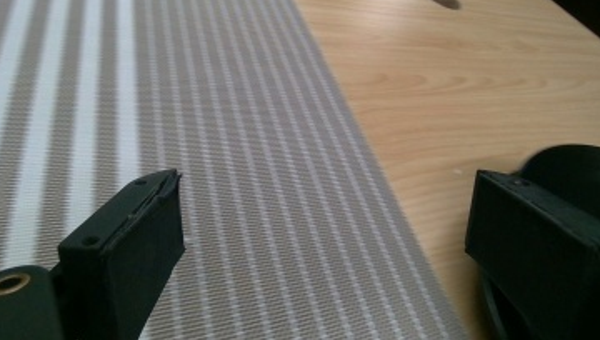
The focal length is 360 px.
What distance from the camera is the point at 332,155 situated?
0.245m

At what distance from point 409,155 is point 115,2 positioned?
0.851 ft

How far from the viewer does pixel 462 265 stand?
218mm

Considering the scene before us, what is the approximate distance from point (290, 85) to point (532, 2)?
1.638ft

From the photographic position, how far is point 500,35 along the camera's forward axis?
0.448m

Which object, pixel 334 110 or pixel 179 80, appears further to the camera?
pixel 334 110

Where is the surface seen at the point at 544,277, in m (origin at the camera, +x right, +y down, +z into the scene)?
(0.049, 0.022, 0.073)

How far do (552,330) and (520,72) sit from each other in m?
0.407

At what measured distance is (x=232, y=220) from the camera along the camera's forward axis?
0.638ft

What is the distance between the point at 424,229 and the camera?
0.747 ft

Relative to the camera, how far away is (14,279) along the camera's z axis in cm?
6.0

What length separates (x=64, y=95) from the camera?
21.4 cm

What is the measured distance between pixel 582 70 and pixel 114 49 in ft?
1.695

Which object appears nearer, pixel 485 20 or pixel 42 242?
pixel 42 242

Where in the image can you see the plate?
(599, 175)

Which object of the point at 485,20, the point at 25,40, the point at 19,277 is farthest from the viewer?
the point at 485,20

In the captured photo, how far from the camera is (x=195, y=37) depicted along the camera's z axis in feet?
0.930

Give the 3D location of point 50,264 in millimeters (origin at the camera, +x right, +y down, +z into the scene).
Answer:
(-110, 42, 157)
